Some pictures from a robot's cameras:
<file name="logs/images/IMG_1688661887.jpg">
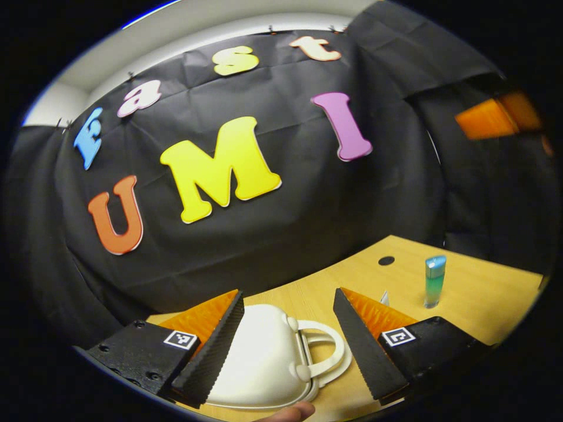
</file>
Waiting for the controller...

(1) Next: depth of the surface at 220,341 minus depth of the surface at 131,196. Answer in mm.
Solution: -443 millimetres.
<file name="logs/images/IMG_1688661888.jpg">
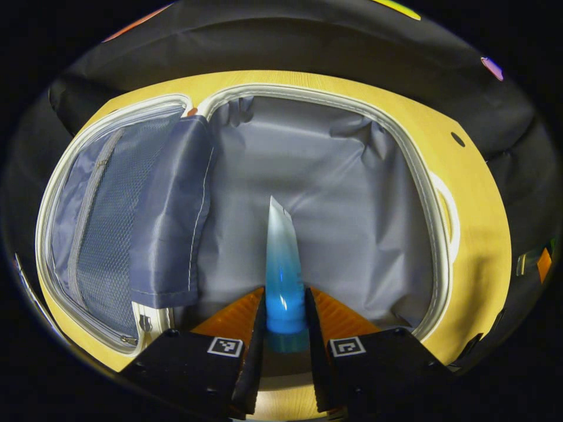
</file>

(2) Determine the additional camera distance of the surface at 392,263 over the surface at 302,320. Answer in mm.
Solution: 37 millimetres.
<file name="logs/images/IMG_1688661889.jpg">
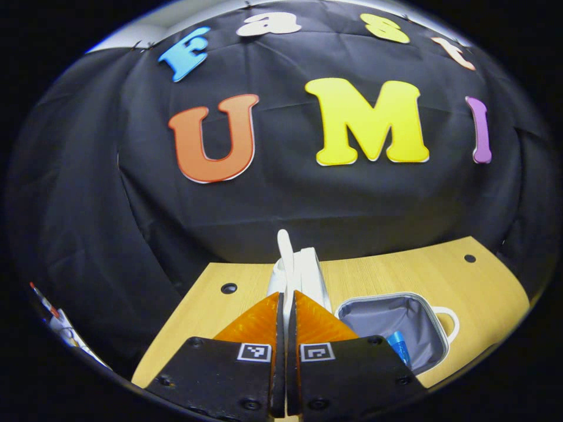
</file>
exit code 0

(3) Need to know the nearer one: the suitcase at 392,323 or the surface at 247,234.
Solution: The suitcase at 392,323.
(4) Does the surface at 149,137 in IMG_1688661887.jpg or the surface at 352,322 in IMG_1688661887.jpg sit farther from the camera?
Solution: The surface at 149,137 in IMG_1688661887.jpg.
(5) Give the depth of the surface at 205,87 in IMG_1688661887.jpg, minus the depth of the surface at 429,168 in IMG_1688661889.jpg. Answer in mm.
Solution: 89 millimetres.
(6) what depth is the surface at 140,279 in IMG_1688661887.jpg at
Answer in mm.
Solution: 513 millimetres.
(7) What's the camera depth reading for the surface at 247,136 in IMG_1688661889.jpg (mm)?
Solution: 458 millimetres.
